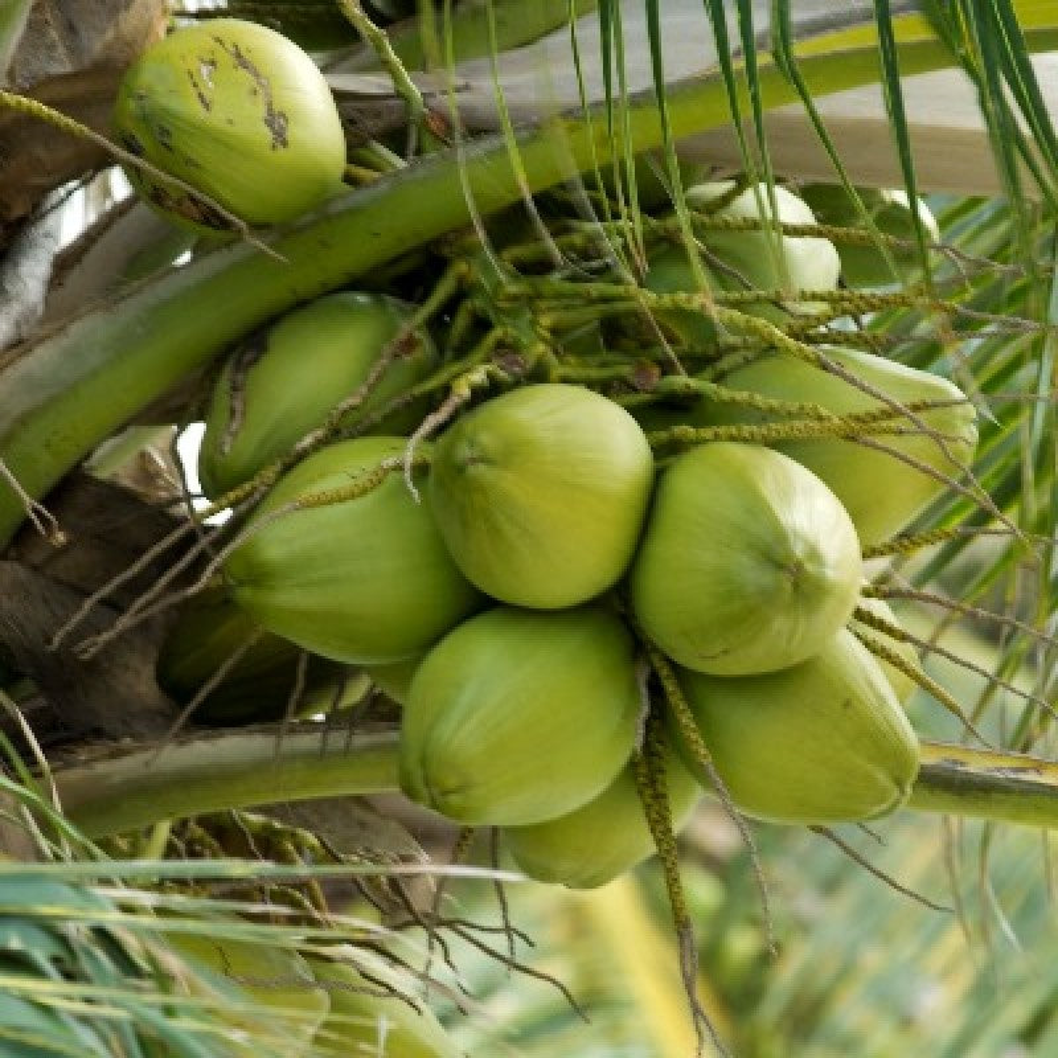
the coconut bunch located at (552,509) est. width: 0.59 m
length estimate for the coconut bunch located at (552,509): 0.87 m
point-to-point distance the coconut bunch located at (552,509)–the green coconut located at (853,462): 0.32 m
